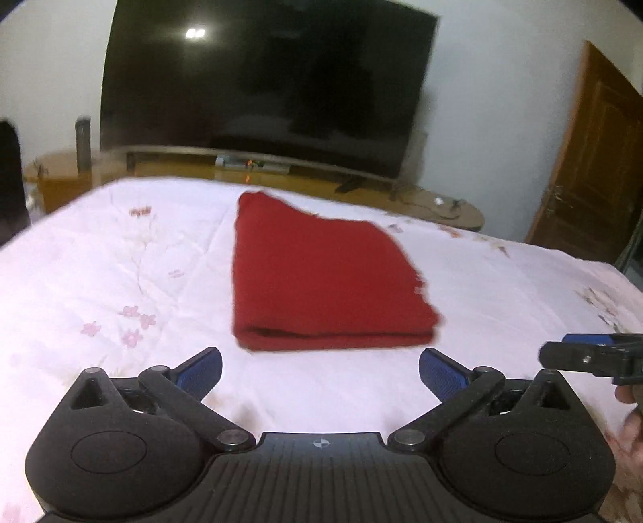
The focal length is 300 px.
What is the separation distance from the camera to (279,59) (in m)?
0.808

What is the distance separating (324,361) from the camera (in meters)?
0.289

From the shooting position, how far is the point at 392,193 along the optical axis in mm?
1150

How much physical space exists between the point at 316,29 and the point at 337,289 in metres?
0.928

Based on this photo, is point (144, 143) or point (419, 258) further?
point (144, 143)

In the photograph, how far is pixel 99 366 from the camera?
21.1 centimetres

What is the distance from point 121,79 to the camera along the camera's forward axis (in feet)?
2.477

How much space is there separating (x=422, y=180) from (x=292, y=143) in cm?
67.7

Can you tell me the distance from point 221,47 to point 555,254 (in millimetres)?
1322

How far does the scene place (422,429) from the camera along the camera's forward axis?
6.5 cm

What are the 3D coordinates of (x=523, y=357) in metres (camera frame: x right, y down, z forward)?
(0.277, 0.109, 0.345)

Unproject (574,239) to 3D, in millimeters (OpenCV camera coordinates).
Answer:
(1502, -238, 1344)

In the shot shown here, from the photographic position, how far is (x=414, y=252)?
53.6 centimetres

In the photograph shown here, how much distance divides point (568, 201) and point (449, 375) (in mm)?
1784

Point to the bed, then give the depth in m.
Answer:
(121,262), 0.329 m

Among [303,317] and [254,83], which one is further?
[254,83]

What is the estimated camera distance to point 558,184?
46.85 inches

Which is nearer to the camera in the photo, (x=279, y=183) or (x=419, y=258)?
(x=419, y=258)
